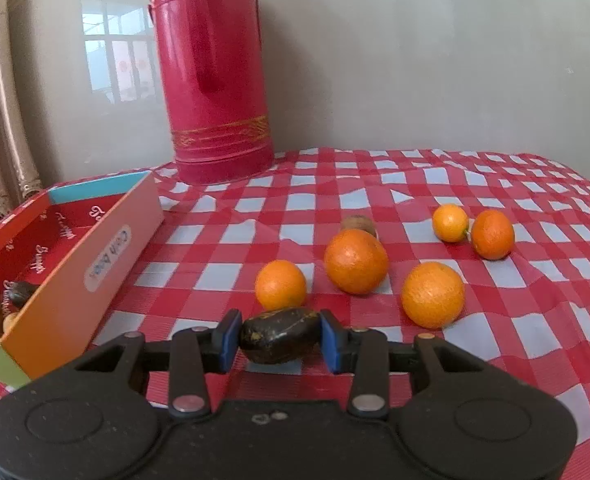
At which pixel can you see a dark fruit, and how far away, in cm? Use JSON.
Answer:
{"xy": [280, 336], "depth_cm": 11.8}

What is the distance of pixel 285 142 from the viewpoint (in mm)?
499

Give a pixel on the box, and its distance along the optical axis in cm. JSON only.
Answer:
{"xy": [83, 260], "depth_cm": 16.5}

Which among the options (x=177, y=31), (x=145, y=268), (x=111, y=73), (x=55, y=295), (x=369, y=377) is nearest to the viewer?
(x=369, y=377)

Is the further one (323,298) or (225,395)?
(323,298)

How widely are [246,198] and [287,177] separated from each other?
0.233 ft

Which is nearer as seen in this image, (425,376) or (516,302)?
(425,376)

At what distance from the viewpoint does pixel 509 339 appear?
0.459 ft

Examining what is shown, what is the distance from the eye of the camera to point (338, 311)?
0.18m

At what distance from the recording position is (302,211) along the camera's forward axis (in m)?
0.30

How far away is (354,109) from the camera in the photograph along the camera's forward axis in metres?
0.46

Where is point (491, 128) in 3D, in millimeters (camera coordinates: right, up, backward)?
(355, 199, -439)

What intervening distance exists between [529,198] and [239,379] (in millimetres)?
375

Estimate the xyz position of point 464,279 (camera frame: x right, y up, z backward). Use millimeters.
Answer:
(119, -27, -189)

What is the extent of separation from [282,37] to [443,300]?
451mm

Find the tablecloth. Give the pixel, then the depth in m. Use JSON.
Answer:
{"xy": [533, 294], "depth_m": 0.166}

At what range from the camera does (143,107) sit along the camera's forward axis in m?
0.48

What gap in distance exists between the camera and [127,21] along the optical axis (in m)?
0.39

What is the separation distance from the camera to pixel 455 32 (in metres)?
0.37
